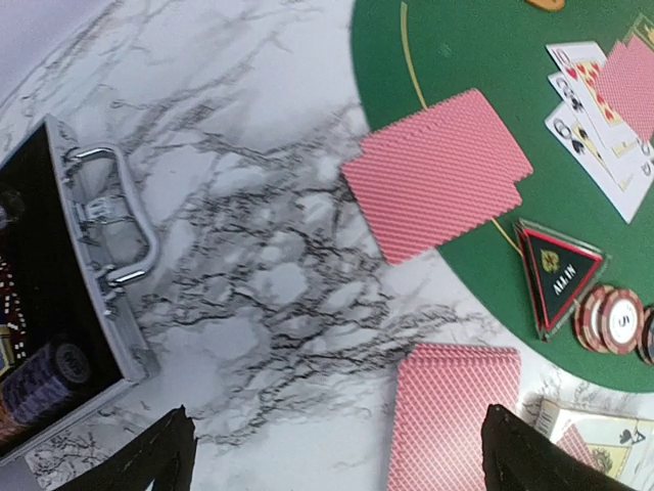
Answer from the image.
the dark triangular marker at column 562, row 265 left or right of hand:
Right.
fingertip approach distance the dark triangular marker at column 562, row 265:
8.7 cm.
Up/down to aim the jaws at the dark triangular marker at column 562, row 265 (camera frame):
Up.
